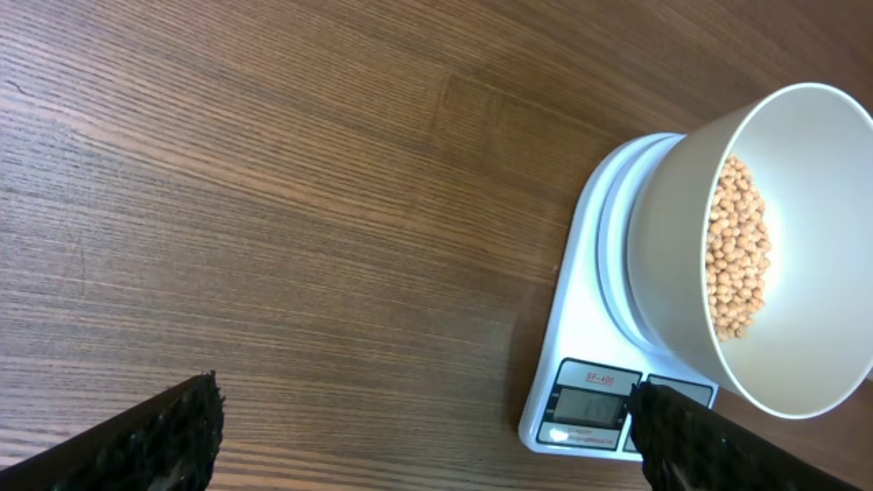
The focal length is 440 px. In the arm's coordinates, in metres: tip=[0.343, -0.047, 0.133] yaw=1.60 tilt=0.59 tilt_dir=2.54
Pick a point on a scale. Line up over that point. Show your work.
Scale: at (604, 353)
Where the gripper would land: (334, 313)
Error right in the image ≈ 0.160 m
Error up in the image ≈ -0.030 m
Image right, in the arm's axes = (cos(yaw), sin(yaw)) = (cos(1.60), sin(1.60)) = (-0.029, 1.000)
Image up, in the arm's axes = (-sin(yaw), cos(yaw)) = (-1.000, -0.029)
Move = error right * image right + error up * image up = 0.160 * (-0.029, 1.000) + (-0.030) * (-1.000, -0.029) = (0.025, 0.161) m
Goal = tip + move = (0.343, -0.047) + (0.025, 0.161) = (0.368, 0.114) m
Distance to move = sqrt(0.025^2 + 0.161^2) = 0.163 m
Lined up before the move (within 0.02 m)? 0.163 >= 0.02, so no
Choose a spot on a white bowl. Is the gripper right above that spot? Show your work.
White bowl: at (798, 135)
Where the gripper would land: (334, 313)
Error right in the image ≈ 0.252 m
Error up in the image ≈ 0.102 m
Image right, in the arm's axes = (cos(yaw), sin(yaw)) = (cos(1.60), sin(1.60)) = (-0.029, 1.000)
Image up, in the arm's axes = (-sin(yaw), cos(yaw)) = (-1.000, -0.029)
Move = error right * image right + error up * image up = 0.252 * (-0.029, 1.000) + 0.102 * (-1.000, -0.029) = (-0.109, 0.249) m
Goal = tip + move = (0.343, -0.047) + (-0.109, 0.249) = (0.234, 0.202) m
Distance to move = sqrt((-0.109)^2 + 0.249^2) = 0.272 m
Lined up (within 0.02 m)? 0.272 >= 0.02, so no
